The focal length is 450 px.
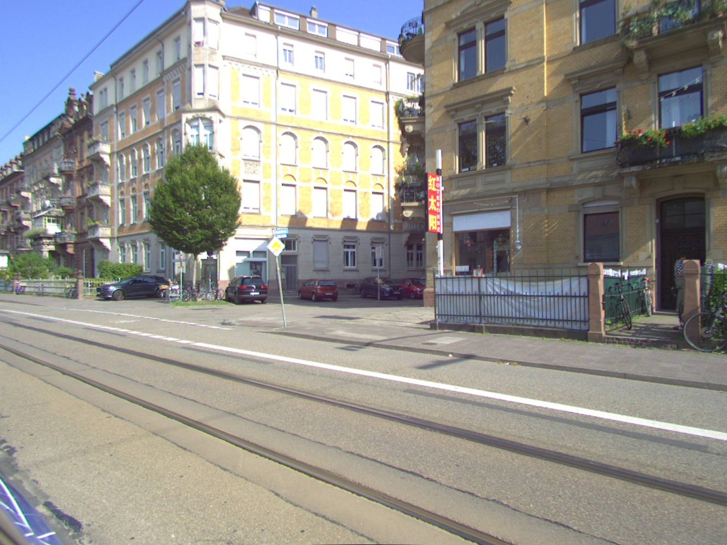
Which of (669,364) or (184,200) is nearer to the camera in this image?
(669,364)

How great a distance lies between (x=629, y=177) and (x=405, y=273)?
1026 inches

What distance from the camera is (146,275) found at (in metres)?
37.0

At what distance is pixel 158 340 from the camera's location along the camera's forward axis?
11378 mm

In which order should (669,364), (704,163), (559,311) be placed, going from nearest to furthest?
(669,364) → (559,311) → (704,163)

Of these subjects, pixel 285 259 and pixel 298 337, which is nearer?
pixel 298 337

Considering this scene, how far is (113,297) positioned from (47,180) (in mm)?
31613

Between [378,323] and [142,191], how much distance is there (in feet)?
101

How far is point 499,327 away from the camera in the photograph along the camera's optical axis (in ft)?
35.4

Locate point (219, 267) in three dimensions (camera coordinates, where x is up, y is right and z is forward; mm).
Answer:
(367, -10210, 32236)

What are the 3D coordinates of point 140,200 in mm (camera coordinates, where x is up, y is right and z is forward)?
(5801, -18575, 37943)

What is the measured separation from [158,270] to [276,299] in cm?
1035

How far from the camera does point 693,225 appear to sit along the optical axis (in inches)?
675

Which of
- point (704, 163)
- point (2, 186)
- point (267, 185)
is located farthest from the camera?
point (2, 186)

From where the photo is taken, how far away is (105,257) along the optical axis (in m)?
42.8

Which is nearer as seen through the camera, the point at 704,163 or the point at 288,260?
the point at 704,163

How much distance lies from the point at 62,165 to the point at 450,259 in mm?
50442

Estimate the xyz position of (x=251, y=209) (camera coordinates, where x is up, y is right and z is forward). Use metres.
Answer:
(4.50, -8.22, 33.27)

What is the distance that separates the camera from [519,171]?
1653cm

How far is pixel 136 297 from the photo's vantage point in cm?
2974

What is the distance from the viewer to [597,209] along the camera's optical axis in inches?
596

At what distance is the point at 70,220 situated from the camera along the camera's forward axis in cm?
4954

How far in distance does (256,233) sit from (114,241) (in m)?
16.6
